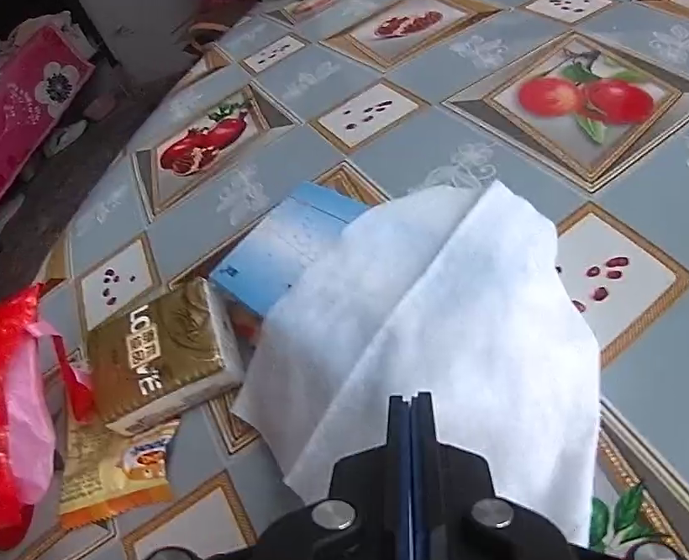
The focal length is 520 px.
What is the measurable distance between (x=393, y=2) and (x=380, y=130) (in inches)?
9.54

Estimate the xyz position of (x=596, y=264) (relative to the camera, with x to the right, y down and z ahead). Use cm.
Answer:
(10.8, -0.7, 20.6)

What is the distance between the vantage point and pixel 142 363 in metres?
0.23

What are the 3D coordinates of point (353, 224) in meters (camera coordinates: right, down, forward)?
(0.004, -0.024, 0.225)

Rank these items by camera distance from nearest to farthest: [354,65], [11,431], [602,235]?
[11,431]
[602,235]
[354,65]

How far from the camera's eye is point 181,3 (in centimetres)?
179.1

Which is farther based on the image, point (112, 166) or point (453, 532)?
point (112, 166)

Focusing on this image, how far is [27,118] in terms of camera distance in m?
1.76

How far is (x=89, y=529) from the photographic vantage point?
0.21m

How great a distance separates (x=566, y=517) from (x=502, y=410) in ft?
0.14

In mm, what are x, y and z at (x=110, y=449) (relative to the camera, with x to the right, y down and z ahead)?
(-119, 83, 232)

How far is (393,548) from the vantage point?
7.2cm

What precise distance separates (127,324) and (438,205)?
158 millimetres

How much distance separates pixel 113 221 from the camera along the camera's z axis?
0.38 metres

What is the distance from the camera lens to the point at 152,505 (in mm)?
212

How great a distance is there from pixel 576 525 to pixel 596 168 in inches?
7.05

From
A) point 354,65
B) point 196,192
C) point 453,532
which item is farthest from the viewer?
point 354,65

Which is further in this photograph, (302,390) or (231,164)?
(231,164)

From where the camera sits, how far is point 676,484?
0.14 meters

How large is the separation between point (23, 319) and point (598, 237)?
258 mm

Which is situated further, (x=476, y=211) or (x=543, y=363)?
(x=476, y=211)

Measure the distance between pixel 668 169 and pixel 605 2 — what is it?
8.89 inches

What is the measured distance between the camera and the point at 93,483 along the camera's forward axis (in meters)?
0.22
